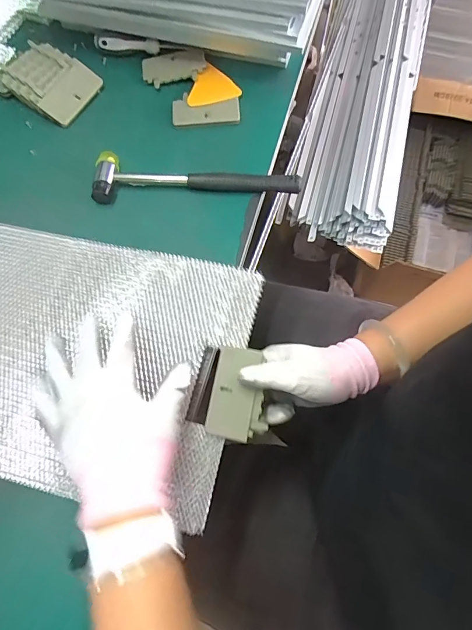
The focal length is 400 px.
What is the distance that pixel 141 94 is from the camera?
1.745 ft

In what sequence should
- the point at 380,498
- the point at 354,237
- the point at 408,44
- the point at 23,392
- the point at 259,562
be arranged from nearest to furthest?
the point at 380,498
the point at 23,392
the point at 259,562
the point at 354,237
the point at 408,44

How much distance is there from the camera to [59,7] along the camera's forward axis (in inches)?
19.77

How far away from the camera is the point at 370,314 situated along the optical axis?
59.7 cm

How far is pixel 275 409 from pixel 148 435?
0.14 meters

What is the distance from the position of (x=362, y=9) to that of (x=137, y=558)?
1.01m

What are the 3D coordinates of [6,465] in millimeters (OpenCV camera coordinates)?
(-207, 136, 360)

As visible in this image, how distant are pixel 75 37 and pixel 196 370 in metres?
0.51

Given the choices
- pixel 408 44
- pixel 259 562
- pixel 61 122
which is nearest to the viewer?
pixel 259 562

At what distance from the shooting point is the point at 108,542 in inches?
10.20

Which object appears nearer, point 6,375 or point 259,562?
point 6,375

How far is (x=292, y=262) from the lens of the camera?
122.1 cm

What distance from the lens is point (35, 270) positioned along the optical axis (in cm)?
43.8

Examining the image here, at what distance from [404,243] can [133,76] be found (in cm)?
67.6

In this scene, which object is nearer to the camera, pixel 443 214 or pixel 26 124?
pixel 26 124

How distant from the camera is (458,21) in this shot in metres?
1.27

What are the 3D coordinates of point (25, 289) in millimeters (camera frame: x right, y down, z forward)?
(-228, -28, 430)

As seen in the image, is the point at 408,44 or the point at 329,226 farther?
the point at 408,44

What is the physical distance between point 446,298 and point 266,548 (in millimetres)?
335

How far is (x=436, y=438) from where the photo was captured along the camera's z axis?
0.887 ft

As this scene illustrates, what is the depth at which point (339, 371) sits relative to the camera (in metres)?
0.38

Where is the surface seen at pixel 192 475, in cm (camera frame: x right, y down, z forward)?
(-4.0, 14.5, 36.0)

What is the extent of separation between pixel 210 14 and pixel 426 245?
0.75 meters
